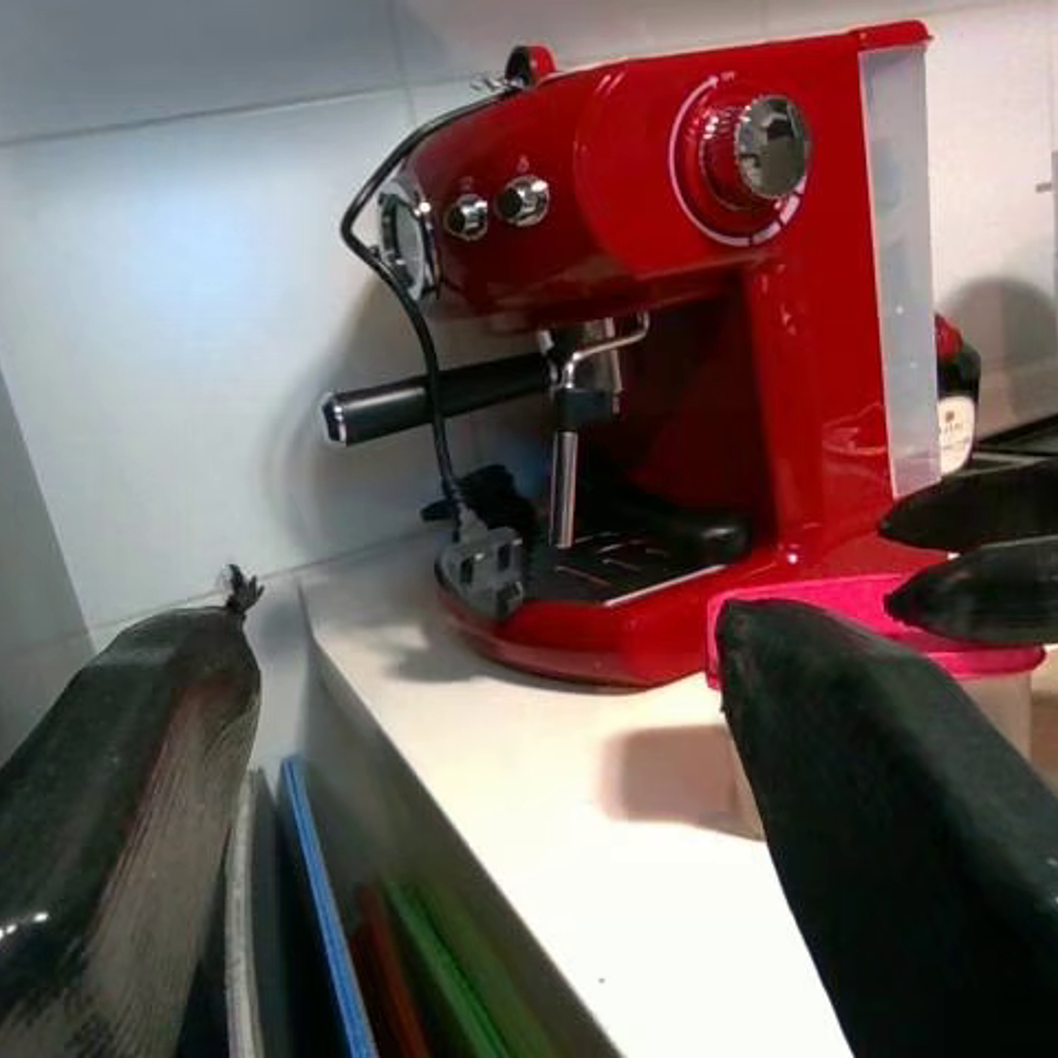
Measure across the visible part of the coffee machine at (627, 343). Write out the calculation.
True size ≈ 27.9 cm
Edge pixels: (620, 63), (636, 684)
Size in the image = sqrt((636 - 620)^2 + (684 - 63)^2) = 621 px
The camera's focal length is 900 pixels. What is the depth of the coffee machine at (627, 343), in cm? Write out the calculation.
Depth = focal length * true size / size in the image = 900 * 27.9 / 621 = 40.4 cm
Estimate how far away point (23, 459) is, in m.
0.527
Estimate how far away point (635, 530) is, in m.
0.543
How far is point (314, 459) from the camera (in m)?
0.615
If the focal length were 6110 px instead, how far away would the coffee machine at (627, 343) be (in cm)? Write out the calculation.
Depth = focal length * true size / size in the image = 6110 * 27.9 / 621 = 274.5 cm
